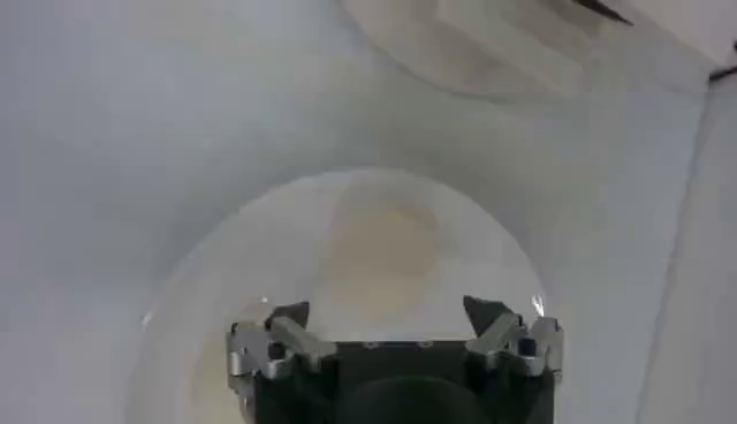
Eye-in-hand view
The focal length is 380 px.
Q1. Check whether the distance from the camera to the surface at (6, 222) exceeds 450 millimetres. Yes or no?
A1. No.

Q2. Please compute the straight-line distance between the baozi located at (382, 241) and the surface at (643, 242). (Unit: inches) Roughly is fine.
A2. About 11 inches apart.

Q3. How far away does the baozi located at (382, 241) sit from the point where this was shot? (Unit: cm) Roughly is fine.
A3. 28 centimetres or so.

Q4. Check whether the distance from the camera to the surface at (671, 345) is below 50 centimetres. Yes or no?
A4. Yes.

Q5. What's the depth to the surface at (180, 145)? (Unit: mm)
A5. About 243 millimetres from the camera.

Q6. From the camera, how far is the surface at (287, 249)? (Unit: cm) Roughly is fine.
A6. Somewhere near 26 centimetres.

